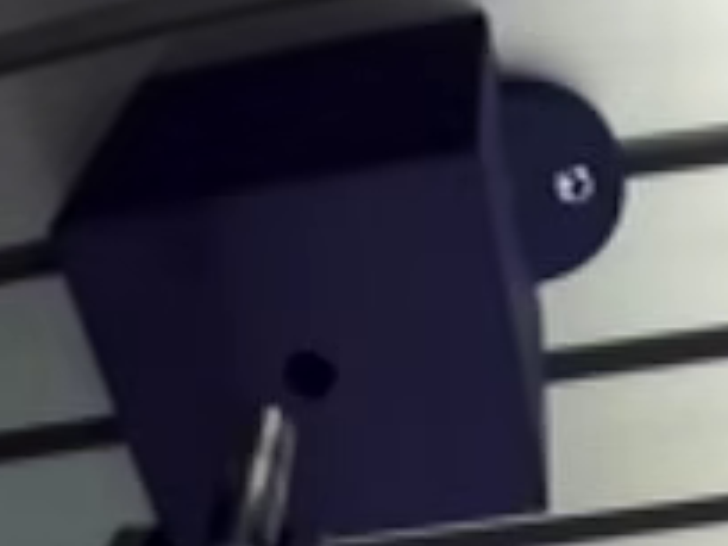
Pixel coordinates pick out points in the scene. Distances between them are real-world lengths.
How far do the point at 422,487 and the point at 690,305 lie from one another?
92 millimetres

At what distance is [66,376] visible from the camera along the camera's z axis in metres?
0.330

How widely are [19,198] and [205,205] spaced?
98 millimetres

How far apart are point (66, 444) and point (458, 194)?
6.44 inches

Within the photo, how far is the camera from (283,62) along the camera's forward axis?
27.8 cm

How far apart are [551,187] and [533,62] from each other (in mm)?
27

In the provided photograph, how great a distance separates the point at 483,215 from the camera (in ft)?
0.728

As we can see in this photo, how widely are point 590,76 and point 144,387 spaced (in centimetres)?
11.3

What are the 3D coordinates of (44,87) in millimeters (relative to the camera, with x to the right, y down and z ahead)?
(-70, -42, 294)

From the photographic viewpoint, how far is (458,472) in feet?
0.811

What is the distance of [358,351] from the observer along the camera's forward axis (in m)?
0.236

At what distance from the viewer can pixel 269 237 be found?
0.746 feet

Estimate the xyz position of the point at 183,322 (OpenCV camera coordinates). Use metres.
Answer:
(-0.031, 0.008, 0.236)

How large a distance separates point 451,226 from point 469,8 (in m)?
0.072

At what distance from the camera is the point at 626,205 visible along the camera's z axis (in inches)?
11.63

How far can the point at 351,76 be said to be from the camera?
261mm

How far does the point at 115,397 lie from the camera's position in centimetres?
24.4

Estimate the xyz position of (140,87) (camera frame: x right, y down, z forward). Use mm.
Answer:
(-47, -40, 286)
